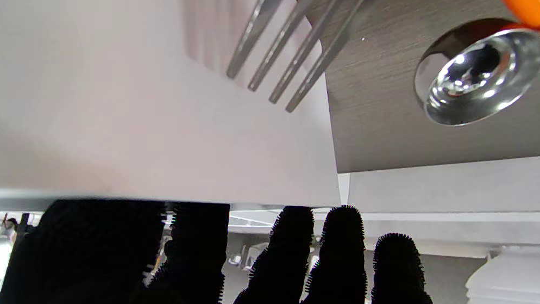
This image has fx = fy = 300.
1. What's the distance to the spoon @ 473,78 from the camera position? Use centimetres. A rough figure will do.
9 centimetres
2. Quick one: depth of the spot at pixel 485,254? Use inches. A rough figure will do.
12 inches
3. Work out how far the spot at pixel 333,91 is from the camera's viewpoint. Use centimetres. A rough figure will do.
22 centimetres
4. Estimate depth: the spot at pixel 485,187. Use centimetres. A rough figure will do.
32 centimetres
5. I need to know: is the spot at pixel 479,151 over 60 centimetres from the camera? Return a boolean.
false
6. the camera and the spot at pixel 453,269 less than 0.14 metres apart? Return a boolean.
false
